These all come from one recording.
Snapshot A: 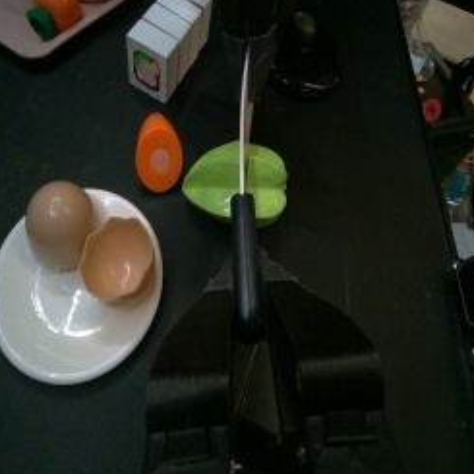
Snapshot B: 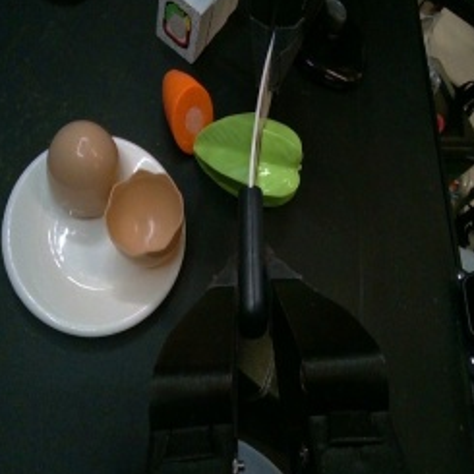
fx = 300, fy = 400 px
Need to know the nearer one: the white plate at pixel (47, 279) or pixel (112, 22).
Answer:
The white plate at pixel (47, 279).
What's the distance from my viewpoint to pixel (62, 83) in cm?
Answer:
23.9 cm.
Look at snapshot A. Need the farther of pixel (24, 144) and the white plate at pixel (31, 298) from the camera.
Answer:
Pixel (24, 144).
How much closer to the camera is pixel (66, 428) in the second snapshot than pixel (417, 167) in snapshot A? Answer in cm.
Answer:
17.3 cm.
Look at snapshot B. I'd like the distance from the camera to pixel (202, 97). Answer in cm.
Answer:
23.1 cm.
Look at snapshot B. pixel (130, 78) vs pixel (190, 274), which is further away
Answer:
Pixel (130, 78).
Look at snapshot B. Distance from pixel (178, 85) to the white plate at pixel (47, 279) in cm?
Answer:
13.5 cm.
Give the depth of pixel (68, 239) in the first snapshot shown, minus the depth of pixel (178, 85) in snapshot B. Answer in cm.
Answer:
-3.4 cm.
